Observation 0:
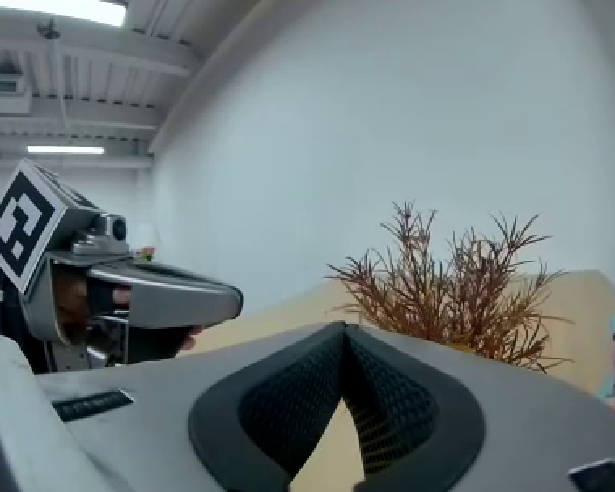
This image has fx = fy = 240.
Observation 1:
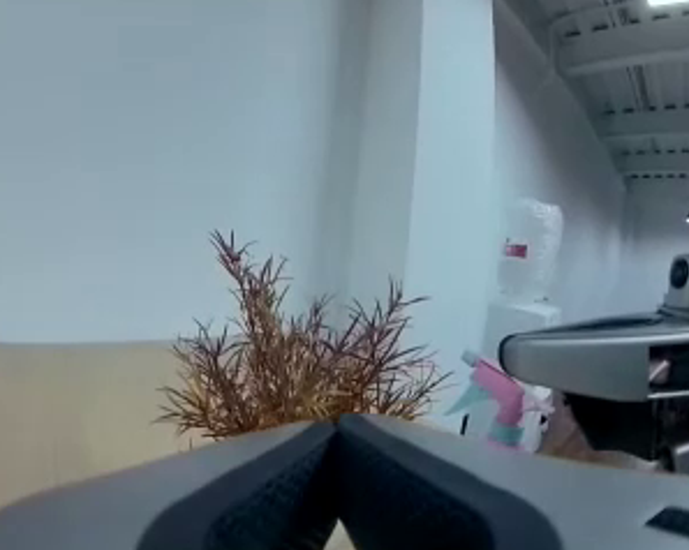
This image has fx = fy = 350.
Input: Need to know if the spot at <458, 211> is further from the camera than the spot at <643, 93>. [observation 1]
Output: No.
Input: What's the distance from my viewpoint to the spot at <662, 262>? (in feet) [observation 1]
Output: 12.2 feet.
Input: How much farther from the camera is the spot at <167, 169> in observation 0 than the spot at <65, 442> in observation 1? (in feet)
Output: 9.4 feet.
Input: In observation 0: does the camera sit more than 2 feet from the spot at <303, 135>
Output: Yes.
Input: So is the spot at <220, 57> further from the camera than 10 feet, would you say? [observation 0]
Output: No.
